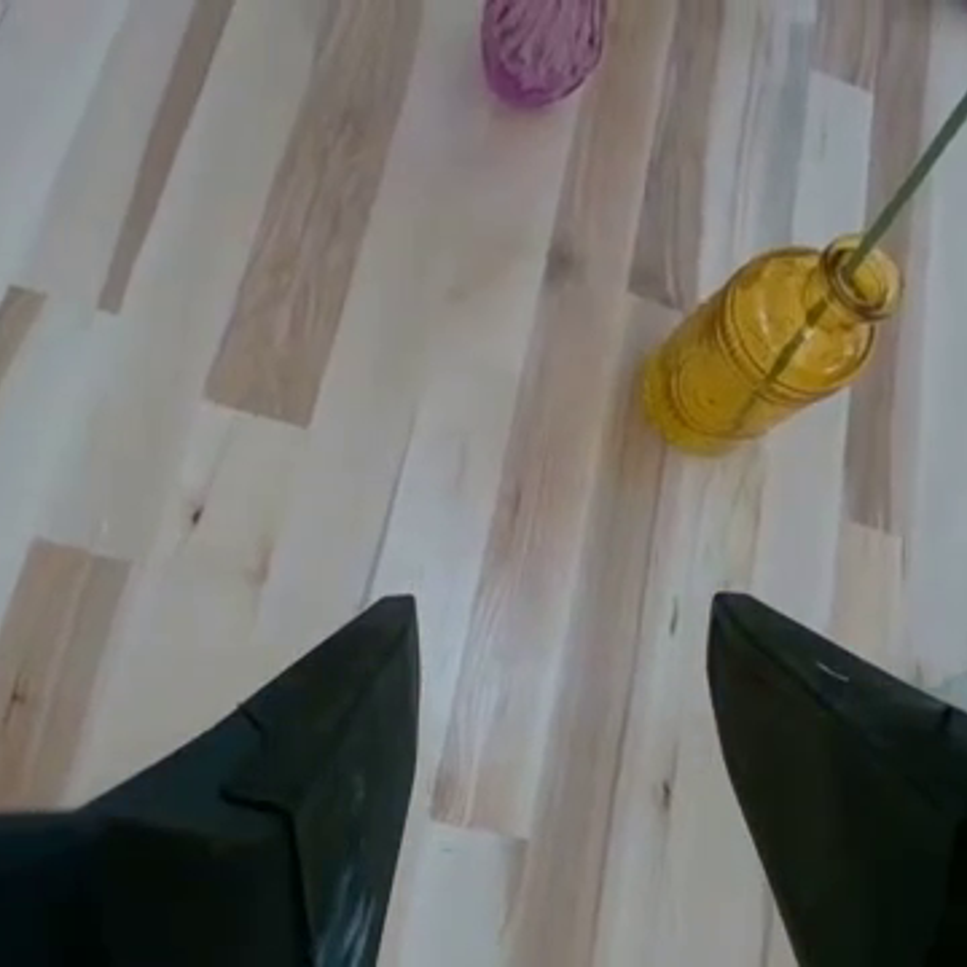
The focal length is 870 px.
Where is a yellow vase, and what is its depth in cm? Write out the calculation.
Position in the image: (769, 347)
Edges: (723, 288), (821, 398)
Span in pixels = √((821 − 723)² + (398 − 288)²) = 147 px
True span ≈ 5.9 cm
Distance = focal length × true span ÷ span in pixels = 870 × 5.9 ÷ 147 = 34.9 cm
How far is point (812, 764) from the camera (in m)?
0.078
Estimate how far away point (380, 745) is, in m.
0.079
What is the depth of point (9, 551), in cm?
33.1
